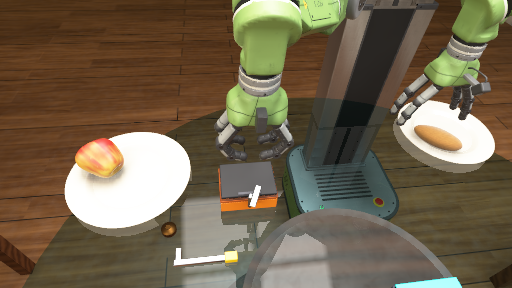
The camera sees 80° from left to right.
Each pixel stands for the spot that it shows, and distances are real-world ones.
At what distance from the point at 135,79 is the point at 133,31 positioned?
2.499 feet

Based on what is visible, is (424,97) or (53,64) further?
(53,64)

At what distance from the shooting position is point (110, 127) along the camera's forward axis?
6.257 feet

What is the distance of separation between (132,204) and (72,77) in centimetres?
200.2

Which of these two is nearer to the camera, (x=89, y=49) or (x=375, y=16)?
(x=375, y=16)

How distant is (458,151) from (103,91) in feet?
6.989

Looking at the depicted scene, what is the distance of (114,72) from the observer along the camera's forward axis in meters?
2.311

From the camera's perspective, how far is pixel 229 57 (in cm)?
252.6

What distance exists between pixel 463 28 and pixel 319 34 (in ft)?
8.148

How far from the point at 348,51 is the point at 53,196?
1553 millimetres

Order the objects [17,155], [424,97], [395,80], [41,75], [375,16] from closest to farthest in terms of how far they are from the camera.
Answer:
[424,97] → [375,16] → [395,80] → [17,155] → [41,75]

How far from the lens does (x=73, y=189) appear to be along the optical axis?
684mm

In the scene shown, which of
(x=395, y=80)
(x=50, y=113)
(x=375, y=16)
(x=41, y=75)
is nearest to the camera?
(x=375, y=16)

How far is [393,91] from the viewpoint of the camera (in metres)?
1.137

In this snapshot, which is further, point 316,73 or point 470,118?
point 316,73

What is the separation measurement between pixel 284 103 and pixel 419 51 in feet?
9.176

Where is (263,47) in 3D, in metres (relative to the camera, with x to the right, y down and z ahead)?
(0.009, -0.114, 0.361)

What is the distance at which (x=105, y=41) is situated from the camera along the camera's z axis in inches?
102.96

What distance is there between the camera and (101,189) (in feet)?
2.301

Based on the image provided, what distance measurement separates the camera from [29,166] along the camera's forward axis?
167.4 centimetres

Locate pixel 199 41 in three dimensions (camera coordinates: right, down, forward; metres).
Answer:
(-0.498, -0.903, 2.684)

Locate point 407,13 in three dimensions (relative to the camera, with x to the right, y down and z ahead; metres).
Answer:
(0.455, -0.392, 0.914)

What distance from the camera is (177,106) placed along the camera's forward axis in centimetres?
207.2
